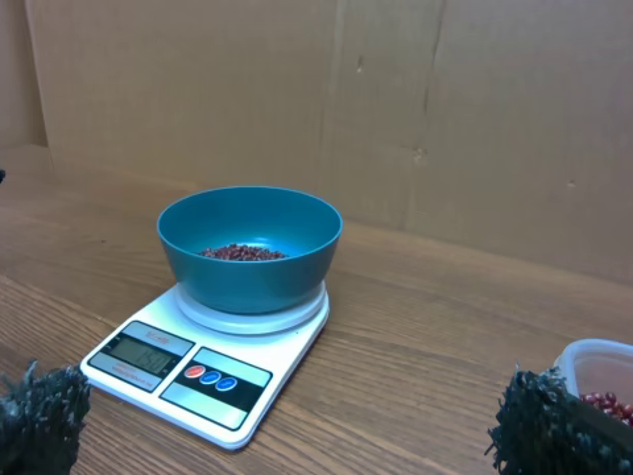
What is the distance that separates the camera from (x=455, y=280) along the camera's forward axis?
0.523 meters

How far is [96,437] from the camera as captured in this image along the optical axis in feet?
0.942

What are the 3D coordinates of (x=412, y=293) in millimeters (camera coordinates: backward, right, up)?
(-490, 108, -63)

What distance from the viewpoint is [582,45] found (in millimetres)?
487

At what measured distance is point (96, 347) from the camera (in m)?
0.345

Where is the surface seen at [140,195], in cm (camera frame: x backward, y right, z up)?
(-70.3, -29.5, 7.0)

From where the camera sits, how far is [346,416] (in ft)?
1.061

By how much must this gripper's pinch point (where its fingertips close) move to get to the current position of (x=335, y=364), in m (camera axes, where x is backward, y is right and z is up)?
(-0.278, 0.021, -0.076)

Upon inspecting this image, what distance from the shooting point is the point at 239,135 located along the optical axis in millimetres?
708

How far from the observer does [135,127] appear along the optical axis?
79.7 centimetres

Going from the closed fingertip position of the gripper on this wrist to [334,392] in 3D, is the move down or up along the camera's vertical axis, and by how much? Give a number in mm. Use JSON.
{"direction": "down", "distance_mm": 90}

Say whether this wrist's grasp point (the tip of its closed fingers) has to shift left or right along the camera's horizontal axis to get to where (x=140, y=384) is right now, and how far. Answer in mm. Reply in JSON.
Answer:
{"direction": "left", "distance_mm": 128}

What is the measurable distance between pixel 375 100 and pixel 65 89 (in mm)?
646

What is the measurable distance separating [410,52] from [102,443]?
54.3 centimetres

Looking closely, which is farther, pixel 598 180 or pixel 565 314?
pixel 598 180

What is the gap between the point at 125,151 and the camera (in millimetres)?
826

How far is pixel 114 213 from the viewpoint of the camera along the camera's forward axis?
632 mm

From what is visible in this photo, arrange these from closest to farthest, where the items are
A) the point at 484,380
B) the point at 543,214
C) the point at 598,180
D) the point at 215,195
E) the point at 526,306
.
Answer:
the point at 484,380
the point at 215,195
the point at 526,306
the point at 598,180
the point at 543,214

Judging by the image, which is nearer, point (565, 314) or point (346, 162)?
point (565, 314)

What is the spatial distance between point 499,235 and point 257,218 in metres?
0.339

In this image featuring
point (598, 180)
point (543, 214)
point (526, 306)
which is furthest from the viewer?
point (543, 214)

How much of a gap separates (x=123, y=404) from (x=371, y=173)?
0.452 m

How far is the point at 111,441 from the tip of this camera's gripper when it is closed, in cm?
25.7

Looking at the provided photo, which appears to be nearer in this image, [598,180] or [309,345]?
[309,345]

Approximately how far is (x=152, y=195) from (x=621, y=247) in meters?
0.678

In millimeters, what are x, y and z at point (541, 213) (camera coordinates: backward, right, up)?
(-563, 290, 32)

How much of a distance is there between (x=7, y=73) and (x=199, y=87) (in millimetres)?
488
